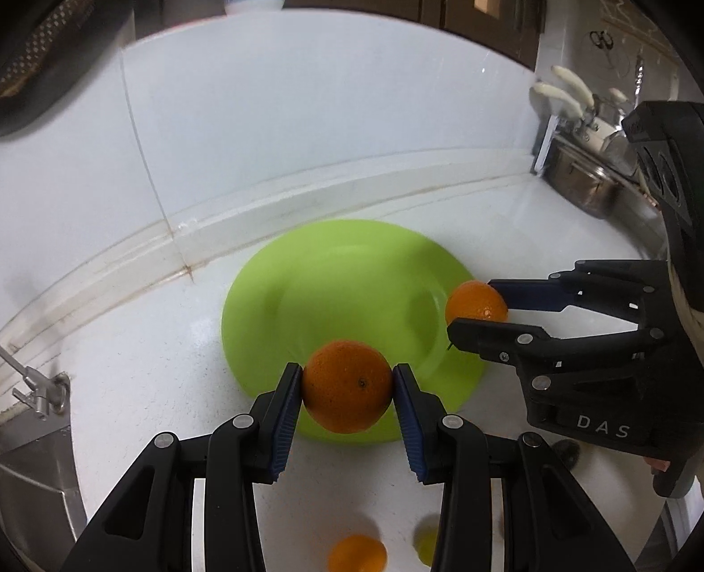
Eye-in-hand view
* **pixel [367, 474] camera range:** 144 millimeters.
* **depth reading for pixel [457, 193]:** 393 millimeters.
* **Distance (pixel [303, 201], pixel [301, 189]):** 13 millimeters.
* **shallower of pixel [424, 457] and pixel [301, 189]:** Pixel [424, 457].
* **distance from pixel [115, 289] to pixel [424, 457]:** 320 millimeters.
